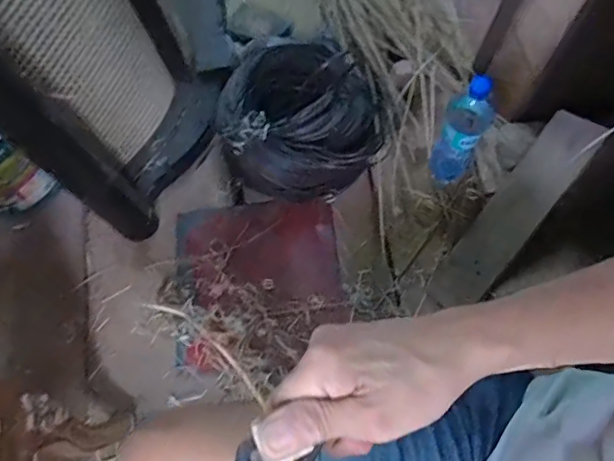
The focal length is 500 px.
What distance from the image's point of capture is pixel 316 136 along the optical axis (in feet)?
2.843

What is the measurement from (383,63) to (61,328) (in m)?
0.797

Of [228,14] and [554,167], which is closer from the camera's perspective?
[554,167]

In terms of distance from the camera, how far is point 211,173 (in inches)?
39.76

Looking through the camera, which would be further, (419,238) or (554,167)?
(419,238)

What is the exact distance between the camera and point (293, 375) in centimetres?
27.6

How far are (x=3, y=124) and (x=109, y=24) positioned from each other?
0.978 ft

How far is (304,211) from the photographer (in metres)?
0.987

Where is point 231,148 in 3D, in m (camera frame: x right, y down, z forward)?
(-0.138, -0.150, 0.917)

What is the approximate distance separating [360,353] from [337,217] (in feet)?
2.428

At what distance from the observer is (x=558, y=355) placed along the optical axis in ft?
1.008

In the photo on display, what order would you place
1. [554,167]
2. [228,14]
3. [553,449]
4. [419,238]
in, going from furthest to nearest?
[228,14]
[419,238]
[554,167]
[553,449]

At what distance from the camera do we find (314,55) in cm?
95.8

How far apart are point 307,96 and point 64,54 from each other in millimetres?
424

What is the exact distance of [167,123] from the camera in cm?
103.1

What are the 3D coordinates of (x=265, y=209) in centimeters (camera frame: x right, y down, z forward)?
(-8.3, -4.1, 99.6)

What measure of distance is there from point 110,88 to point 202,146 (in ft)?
0.690

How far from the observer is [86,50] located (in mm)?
814

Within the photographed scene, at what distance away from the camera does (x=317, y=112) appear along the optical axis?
885 mm

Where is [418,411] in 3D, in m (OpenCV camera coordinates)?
(0.058, 0.094, 0.262)

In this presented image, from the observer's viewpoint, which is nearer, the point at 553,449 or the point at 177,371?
the point at 553,449

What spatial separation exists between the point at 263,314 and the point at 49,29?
56.7cm

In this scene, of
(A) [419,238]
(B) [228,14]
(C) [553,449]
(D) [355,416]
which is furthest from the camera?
(B) [228,14]
